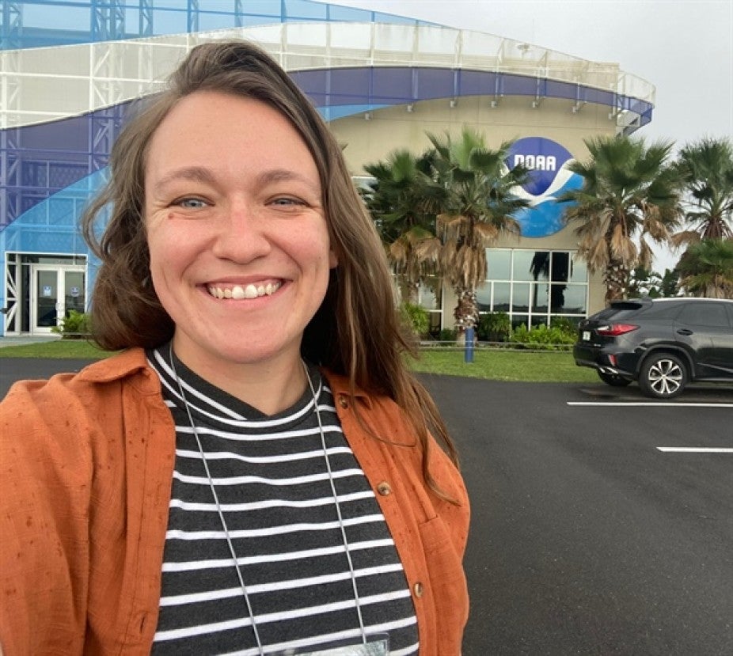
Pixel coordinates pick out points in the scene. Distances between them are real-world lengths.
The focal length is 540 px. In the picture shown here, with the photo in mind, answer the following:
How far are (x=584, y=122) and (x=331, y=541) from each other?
70.5 feet

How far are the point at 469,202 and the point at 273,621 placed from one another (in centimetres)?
1468

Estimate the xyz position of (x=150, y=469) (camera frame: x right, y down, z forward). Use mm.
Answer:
(-401, 263, 1003)

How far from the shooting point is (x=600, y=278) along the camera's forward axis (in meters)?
18.8

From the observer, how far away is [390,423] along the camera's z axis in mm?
1379

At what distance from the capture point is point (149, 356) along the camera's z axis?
122 cm

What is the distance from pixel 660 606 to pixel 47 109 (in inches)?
815

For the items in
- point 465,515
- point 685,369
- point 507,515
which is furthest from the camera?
point 685,369

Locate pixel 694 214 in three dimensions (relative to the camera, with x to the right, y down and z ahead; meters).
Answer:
(9.82, -3.41, 16.16)

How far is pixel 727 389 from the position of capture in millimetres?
9758

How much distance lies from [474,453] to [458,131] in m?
16.3

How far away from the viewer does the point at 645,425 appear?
6664 mm

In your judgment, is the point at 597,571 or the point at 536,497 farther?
the point at 536,497

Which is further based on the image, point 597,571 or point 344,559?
point 597,571

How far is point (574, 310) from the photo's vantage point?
19016 millimetres

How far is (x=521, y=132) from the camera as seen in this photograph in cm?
1919

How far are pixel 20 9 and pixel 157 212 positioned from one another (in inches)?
882

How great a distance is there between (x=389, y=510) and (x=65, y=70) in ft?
69.1

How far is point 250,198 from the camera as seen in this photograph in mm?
1107

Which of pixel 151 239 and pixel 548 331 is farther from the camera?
pixel 548 331

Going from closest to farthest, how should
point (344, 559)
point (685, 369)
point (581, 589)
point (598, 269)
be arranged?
point (344, 559)
point (581, 589)
point (685, 369)
point (598, 269)

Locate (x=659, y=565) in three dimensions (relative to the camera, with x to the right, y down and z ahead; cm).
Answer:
(167, 135, 308)

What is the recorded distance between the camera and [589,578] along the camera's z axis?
2.92 metres
